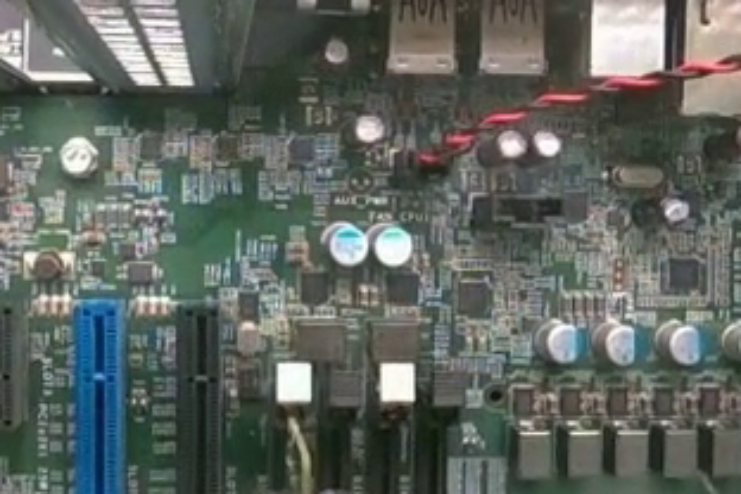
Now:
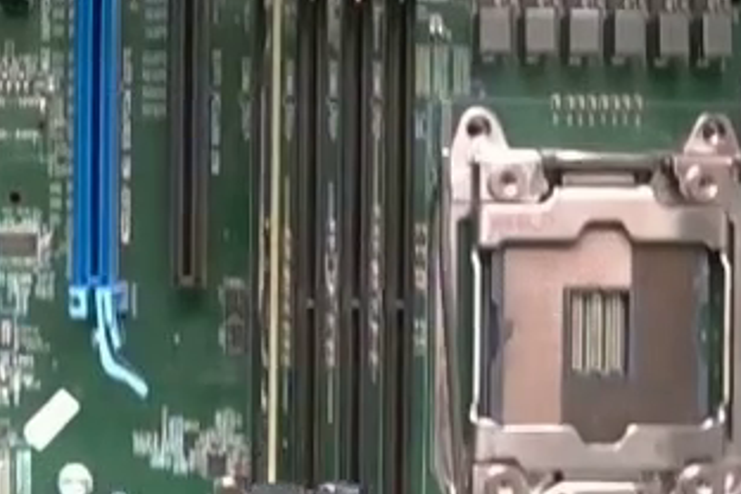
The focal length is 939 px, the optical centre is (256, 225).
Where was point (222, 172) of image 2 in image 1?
out of view
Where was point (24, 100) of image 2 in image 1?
out of view
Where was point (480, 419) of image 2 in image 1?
out of view
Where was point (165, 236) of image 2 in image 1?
out of view
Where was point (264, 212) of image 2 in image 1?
out of view
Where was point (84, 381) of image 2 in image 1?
out of view
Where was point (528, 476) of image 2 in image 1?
out of view
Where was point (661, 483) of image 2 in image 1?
out of view
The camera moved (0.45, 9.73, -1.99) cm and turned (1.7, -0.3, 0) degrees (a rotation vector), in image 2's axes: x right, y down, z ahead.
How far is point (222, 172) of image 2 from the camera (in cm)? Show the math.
In image 1: out of view, so can't triangulate
Depth ≈ 21.6 cm
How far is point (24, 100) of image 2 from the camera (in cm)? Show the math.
In image 1: out of view, so can't triangulate
Depth ≈ 21.5 cm
